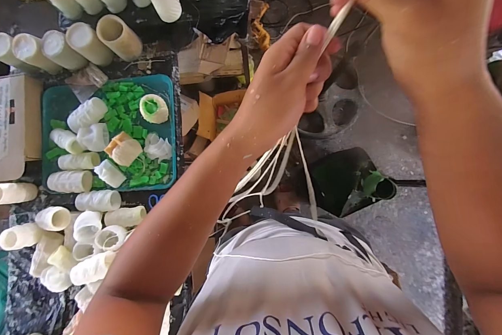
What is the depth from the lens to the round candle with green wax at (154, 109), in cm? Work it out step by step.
Opposite edges: (153, 94), (153, 123)
True span across the line of sight ~ 8.5 cm
Apparent span = 123 - 94 = 29 px
Focal length ~ 250 px
Depth = focal length * true span / apparent span = 250 * 8.5 / 29 = 73.3 cm
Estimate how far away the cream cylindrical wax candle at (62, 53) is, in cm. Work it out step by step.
Opposite edges: (46, 32), (78, 69)
True span across the line of sight ~ 15.2 cm
Apparent span = sqrt((78 - 46)**2 + (69 - 32)**2) = 49 px
Depth = focal length * true span / apparent span = 250 * 15.2 / 49 = 77.6 cm
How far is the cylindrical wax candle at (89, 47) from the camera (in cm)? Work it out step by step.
Opposite edges: (71, 25), (106, 66)
True span across the line of sight ~ 16.1 cm
Apparent span = sqrt((106 - 71)**2 + (66 - 25)**2) = 54 px
Depth = focal length * true span / apparent span = 250 * 16.1 / 54 = 74.5 cm
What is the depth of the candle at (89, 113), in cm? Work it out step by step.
Opposite edges: (68, 127), (105, 103)
True span across the line of sight ~ 13.1 cm
Apparent span = sqrt((105 - 68)**2 + (127 - 103)**2) = 44 px
Depth = focal length * true span / apparent span = 250 * 13.1 / 44 = 74.4 cm
